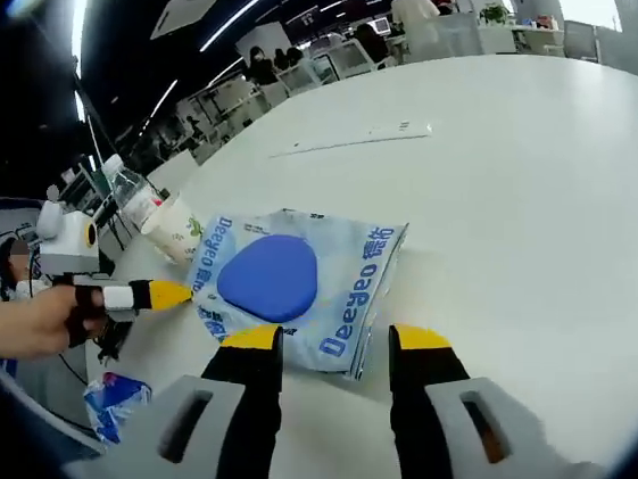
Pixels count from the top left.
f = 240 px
What distance separates the spot at pixel 514,214 from the camera? Roughly is fine.
=> Roughly 13 cm.
How far is the spot at pixel 317,198 to the spot at pixel 183,145? Roughly is fine.
=> approx 535 cm
More than 30 cm between the camera and the spot at pixel 247,300? Return a boolean.
=> False
